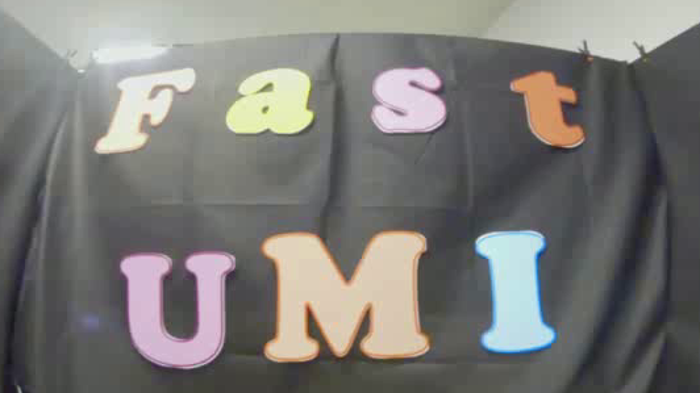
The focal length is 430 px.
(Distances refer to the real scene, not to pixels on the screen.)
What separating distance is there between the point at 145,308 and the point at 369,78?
0.94 meters

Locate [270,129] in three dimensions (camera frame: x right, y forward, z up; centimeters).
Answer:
(-21.4, 116.2, 21.7)

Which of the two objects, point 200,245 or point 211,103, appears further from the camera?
point 211,103

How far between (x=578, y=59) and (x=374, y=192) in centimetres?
89.0

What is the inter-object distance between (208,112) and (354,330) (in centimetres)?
81.9

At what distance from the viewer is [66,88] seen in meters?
1.32

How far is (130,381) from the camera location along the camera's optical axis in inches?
34.47

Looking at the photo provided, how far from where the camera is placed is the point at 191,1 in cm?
169.6

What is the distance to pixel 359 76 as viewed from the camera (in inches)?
48.21

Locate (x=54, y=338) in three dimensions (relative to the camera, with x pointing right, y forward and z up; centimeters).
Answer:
(-80.1, 90.2, -38.5)

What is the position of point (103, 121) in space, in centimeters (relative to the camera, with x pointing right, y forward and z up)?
(-79.2, 124.0, 32.4)

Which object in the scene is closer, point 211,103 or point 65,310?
point 65,310

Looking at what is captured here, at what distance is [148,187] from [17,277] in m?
0.49

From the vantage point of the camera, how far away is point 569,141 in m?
1.09

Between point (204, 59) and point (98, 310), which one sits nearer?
point (98, 310)

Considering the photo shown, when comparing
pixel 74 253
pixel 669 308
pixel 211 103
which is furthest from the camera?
pixel 211 103

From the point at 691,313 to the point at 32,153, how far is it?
192.9cm

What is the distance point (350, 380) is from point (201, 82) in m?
1.08

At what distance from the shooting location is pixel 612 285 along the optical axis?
877mm

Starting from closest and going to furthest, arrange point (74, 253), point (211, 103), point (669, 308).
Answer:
point (669, 308) < point (74, 253) < point (211, 103)

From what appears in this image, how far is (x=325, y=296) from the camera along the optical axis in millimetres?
951

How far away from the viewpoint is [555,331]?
2.867 ft

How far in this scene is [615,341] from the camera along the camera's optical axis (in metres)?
0.84
